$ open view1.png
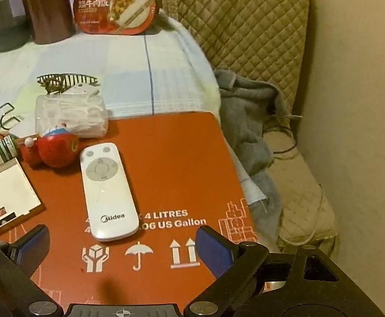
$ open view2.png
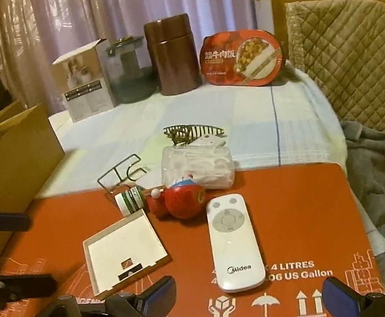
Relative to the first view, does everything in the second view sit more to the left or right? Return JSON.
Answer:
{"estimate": "right"}
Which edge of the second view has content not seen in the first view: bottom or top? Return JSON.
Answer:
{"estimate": "top"}
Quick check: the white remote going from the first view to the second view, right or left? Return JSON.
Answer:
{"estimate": "right"}
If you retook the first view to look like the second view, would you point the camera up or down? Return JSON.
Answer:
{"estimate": "up"}
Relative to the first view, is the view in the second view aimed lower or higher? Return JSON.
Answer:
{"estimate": "higher"}
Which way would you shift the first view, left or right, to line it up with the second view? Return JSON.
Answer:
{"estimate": "right"}
